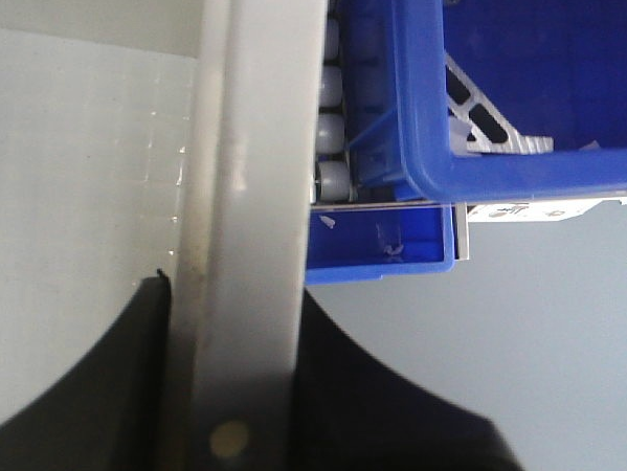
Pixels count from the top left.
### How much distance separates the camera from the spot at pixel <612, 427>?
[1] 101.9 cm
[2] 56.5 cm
1

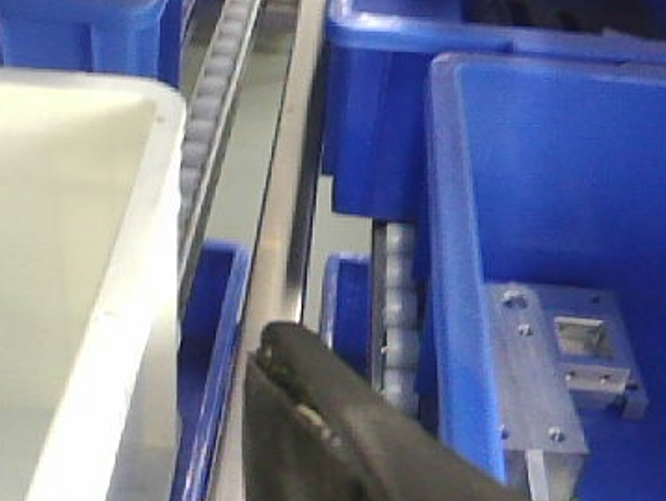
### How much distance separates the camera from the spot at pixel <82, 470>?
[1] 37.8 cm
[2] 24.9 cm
2

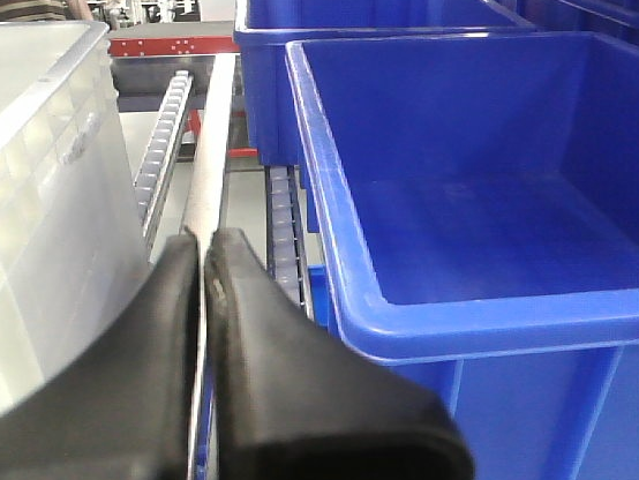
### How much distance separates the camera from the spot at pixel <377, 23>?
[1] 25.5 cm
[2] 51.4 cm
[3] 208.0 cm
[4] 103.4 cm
4

